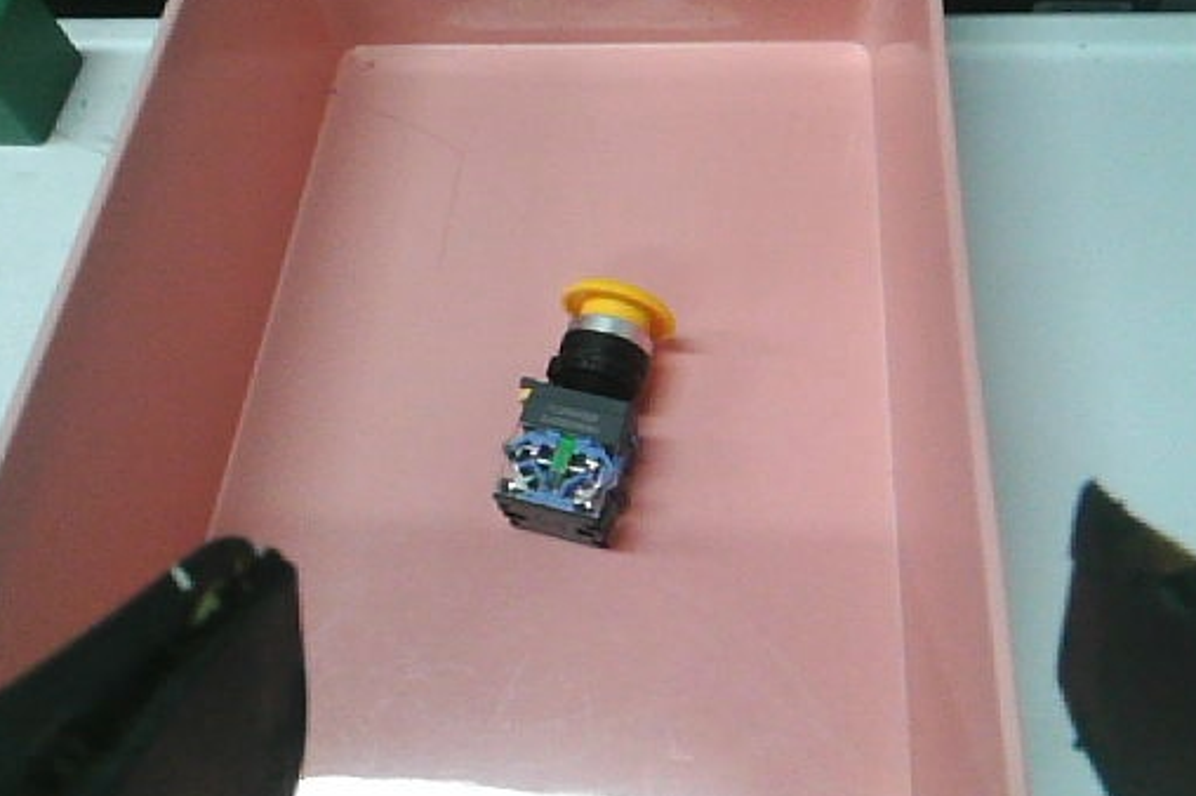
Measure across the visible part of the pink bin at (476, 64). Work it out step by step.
Physical size: about 23.4 cm
Edge pixels: (64, 293), (973, 352)
Size in pixels = sqrt((973 - 64)^2 + (352 - 293)^2) = 911 px
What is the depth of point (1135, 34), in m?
0.459
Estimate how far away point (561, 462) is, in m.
0.345
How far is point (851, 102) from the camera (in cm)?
44.8
